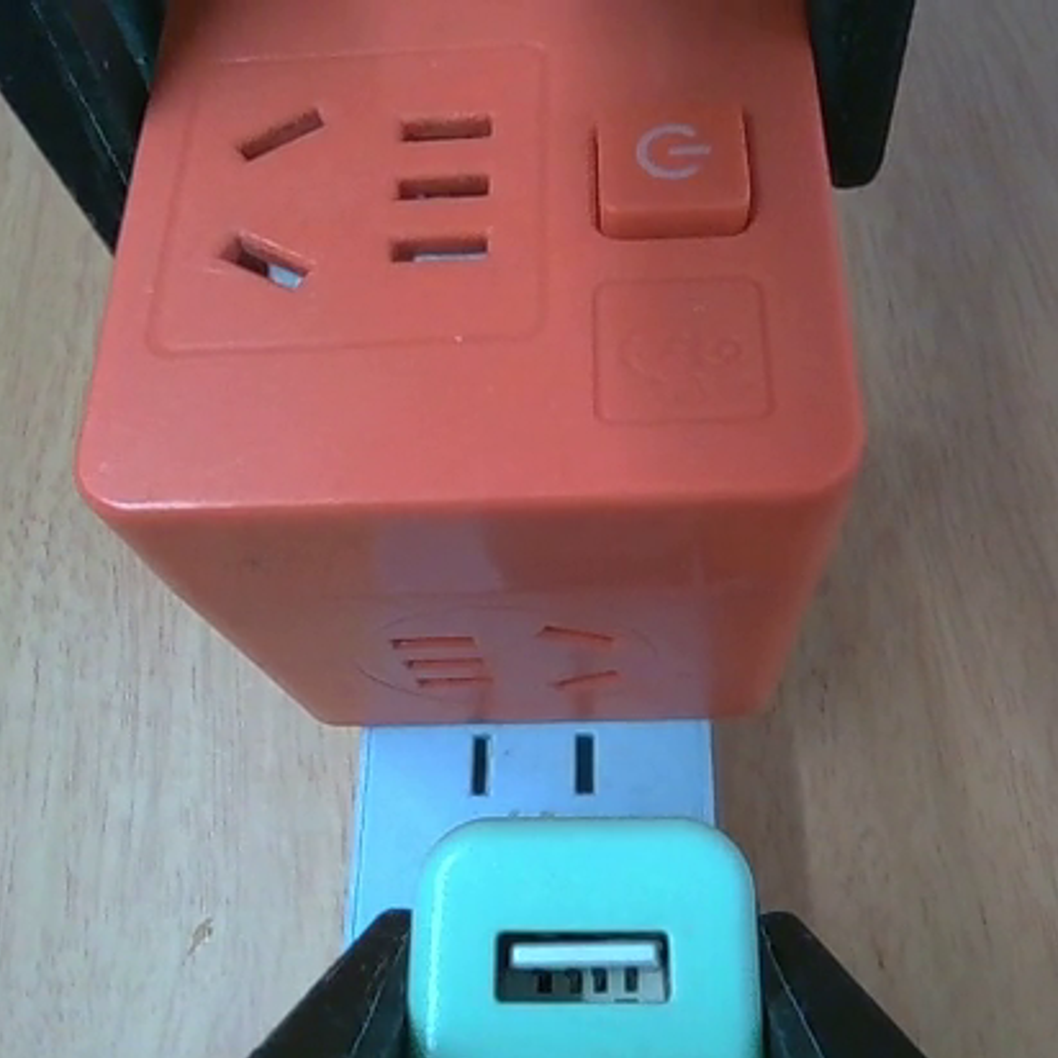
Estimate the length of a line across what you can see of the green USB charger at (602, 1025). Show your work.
Real size ≈ 2.4 cm
Edges: (412, 1025), (761, 1025)
Apparent size = 761 - 412 = 349 px
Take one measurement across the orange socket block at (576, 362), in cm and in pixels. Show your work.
Real size ≈ 5.7 cm
Edges: (98, 362), (853, 362)
Apparent size = 853 - 98 = 755 px
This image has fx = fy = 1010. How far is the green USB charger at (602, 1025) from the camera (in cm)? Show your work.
Distance = focal length · real size / apparent size = 1010 · 2.4 / 349 = 6.9 cm
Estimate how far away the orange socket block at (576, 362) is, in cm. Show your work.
Distance = focal length · real size / apparent size = 1010 · 5.7 / 755 = 7.6 cm
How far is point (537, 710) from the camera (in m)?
0.116
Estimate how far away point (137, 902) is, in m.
0.148
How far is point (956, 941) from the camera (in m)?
0.138
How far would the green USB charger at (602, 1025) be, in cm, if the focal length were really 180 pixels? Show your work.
Distance = focal length · real size / apparent size = 180 · 2.4 / 349 = 1.2 cm
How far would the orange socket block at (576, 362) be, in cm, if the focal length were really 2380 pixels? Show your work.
Distance = focal length · real size / apparent size = 2380 · 5.7 / 755 = 18.0 cm
